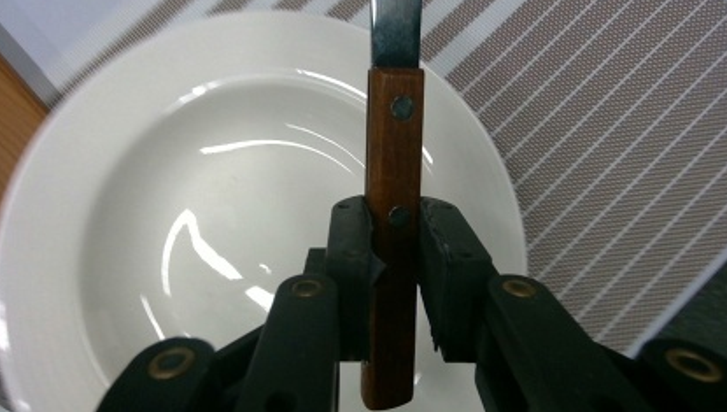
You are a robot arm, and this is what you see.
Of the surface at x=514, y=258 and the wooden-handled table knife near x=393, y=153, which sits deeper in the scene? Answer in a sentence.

In this photo, of the surface at x=514, y=258 and the wooden-handled table knife near x=393, y=153, the more distant one is the surface at x=514, y=258.

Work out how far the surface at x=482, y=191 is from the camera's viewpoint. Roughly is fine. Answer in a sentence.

Seen from the camera, the surface at x=482, y=191 lies at a depth of 153 mm.

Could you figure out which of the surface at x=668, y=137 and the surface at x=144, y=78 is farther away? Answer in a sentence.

Between the surface at x=668, y=137 and the surface at x=144, y=78, the more distant from the lens is the surface at x=668, y=137.

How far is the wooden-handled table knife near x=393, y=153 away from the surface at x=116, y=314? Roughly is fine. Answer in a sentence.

The distance separating the wooden-handled table knife near x=393, y=153 and the surface at x=116, y=314 is roughly 148 mm.

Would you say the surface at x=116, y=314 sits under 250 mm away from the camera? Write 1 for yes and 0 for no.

1

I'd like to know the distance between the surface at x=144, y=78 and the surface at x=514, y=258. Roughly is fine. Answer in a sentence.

From the surface at x=144, y=78 to the surface at x=514, y=258 it is 171 mm.

